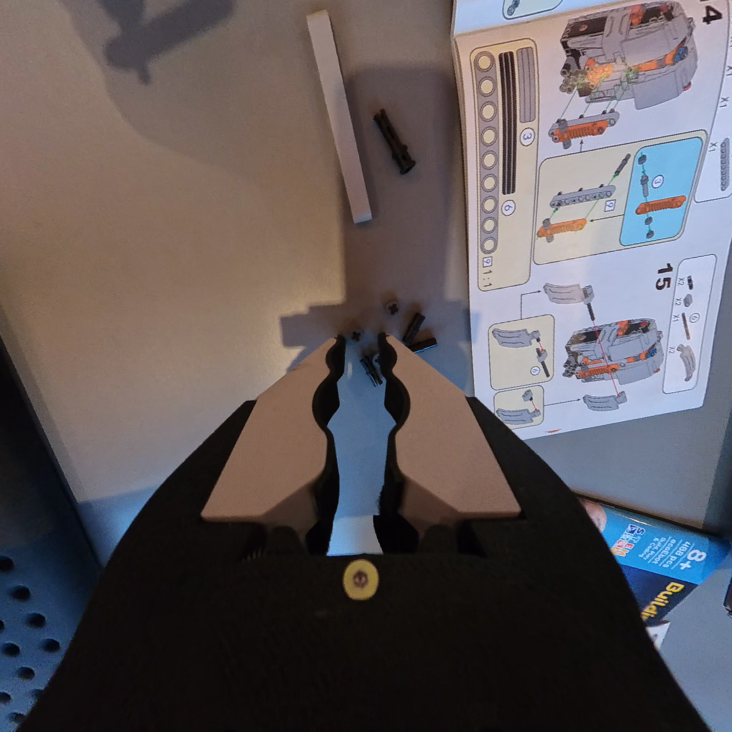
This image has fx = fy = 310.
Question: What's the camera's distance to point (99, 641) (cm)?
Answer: 4.7 centimetres

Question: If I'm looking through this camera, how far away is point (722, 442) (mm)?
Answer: 182 millimetres

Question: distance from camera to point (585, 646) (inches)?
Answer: 1.7 inches

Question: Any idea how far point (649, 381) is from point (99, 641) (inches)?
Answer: 9.1 inches

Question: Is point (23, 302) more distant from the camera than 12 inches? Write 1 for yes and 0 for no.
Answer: 0

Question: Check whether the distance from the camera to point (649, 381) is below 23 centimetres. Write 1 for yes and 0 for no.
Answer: 1

